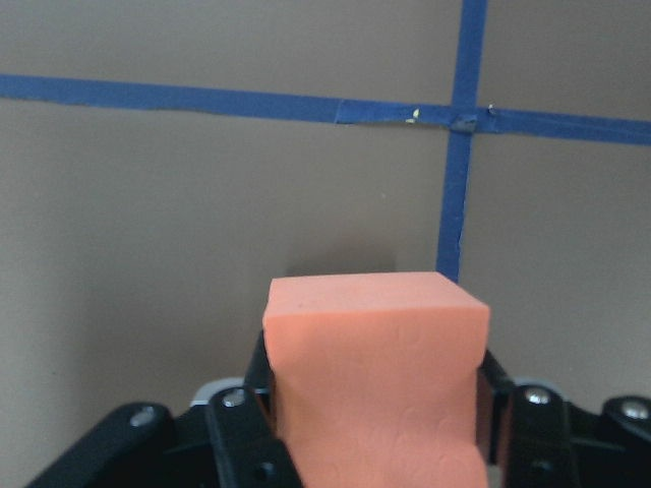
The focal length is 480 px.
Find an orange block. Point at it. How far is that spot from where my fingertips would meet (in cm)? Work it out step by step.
Where the fingertips would meet: at (368, 358), depth ≈ 15.9 cm
Orange block: at (376, 355), depth ≈ 12.8 cm
Forward = object depth - fingertip depth = 12.8 - 15.9 = -3.1 cm
Right of the fingertips ≈ 0.0 cm
Down from the fingertips ≈ -0.8 cm
Total distance = √(forward² + right² + down²) = √((-3.1)² + 0.0² + (-0.8)²) = 3.2 cm
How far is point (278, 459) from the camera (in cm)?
8.4
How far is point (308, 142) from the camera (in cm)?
18.8
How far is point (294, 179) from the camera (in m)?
0.19
